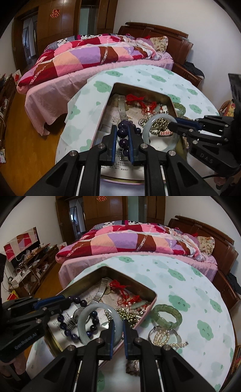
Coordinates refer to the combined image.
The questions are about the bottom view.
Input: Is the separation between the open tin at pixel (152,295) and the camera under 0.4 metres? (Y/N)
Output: Y
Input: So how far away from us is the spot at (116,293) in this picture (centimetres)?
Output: 21.8
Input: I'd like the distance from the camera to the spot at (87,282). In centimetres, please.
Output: 20.7
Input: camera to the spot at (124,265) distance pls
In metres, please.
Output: 0.291
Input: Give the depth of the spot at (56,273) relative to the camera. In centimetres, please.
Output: 142.5
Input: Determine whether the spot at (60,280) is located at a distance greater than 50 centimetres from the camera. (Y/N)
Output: Y
